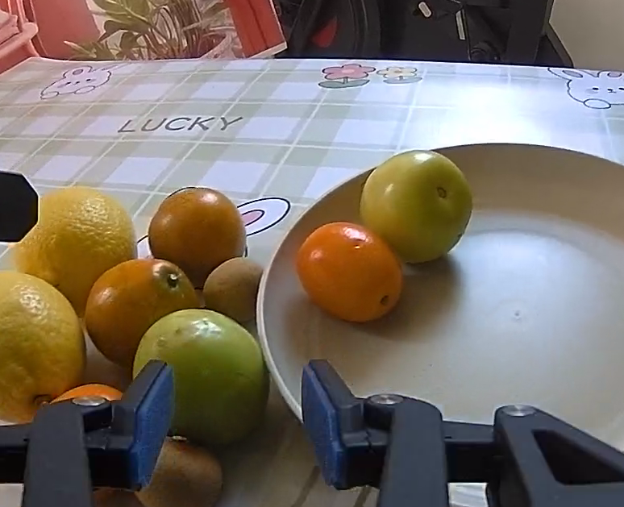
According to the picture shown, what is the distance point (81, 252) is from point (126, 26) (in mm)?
945

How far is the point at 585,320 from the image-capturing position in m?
0.218

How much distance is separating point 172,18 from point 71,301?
39.28 inches

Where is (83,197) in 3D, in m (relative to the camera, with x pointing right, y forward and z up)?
(-0.099, 0.248, 0.024)

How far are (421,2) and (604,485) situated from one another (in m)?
0.879

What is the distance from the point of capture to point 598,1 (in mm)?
1114

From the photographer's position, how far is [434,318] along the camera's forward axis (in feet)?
0.762

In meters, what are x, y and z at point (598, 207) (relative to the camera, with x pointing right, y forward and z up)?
(0.133, 0.256, 0.020)

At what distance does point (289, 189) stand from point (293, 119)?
0.287 ft

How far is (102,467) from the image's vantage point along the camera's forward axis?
0.088 metres

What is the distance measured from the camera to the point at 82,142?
0.407m

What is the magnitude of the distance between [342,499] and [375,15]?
3.672ft

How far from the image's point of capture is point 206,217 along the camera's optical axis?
25.0 cm

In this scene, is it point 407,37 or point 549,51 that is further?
point 407,37

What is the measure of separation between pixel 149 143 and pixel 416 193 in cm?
22.2

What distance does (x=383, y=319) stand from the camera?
23.4 centimetres

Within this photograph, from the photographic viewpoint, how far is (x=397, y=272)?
22.2 cm

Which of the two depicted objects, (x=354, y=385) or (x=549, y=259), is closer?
(x=354, y=385)

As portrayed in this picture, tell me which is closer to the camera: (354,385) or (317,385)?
(317,385)

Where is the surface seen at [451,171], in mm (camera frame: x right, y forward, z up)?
(57, 238, 33)

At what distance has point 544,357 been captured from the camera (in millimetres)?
209

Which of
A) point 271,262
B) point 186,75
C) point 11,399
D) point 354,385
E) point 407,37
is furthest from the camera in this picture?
point 407,37

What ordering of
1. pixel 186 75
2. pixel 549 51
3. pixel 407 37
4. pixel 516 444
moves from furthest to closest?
pixel 407 37
pixel 549 51
pixel 186 75
pixel 516 444
